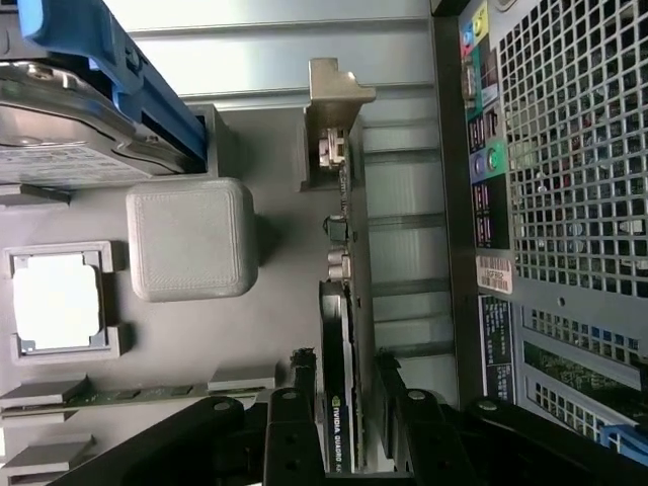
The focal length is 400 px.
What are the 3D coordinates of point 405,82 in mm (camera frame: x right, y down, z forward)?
(50, -100, 239)

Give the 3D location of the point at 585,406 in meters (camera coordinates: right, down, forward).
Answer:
(0.115, 0.069, 0.172)

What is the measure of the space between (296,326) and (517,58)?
17.7cm

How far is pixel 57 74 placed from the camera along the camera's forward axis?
87 millimetres

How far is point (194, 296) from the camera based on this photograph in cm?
9.5

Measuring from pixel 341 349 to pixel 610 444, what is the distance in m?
0.095

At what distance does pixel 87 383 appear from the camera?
22.7cm

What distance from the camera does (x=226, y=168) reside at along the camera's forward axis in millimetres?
208

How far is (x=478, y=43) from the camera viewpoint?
0.205m

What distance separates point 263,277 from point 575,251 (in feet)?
0.513

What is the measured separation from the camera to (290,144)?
23.3 cm

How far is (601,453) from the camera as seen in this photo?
0.260 ft

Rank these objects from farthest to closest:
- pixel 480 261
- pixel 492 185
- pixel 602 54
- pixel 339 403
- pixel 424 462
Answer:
1. pixel 480 261
2. pixel 492 185
3. pixel 339 403
4. pixel 602 54
5. pixel 424 462

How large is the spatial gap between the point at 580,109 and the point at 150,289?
0.493 feet

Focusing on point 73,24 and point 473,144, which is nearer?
point 73,24

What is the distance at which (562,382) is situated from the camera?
19.1 centimetres

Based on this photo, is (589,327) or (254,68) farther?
(254,68)

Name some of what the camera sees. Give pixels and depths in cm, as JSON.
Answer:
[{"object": "gpu", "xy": [339, 293], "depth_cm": 16.3}, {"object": "grey block", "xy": [192, 237], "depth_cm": 9.3}, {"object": "blue bracket", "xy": [123, 61], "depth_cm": 9.8}]
